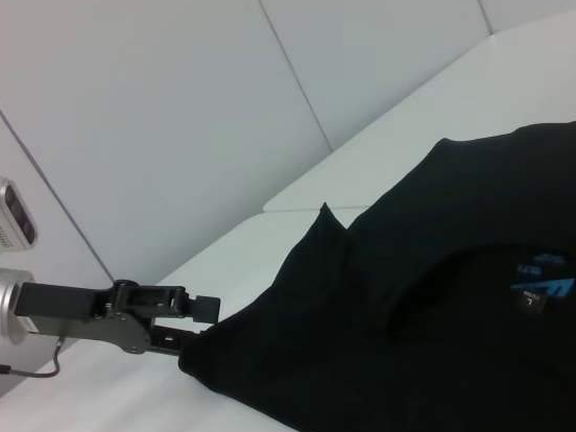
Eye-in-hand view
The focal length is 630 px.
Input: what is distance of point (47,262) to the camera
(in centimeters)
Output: 82
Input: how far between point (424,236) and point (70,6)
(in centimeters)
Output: 56
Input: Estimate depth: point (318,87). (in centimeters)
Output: 101
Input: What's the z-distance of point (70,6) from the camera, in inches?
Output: 32
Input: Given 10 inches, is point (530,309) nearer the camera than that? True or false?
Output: false
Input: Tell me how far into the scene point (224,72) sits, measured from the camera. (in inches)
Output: 37
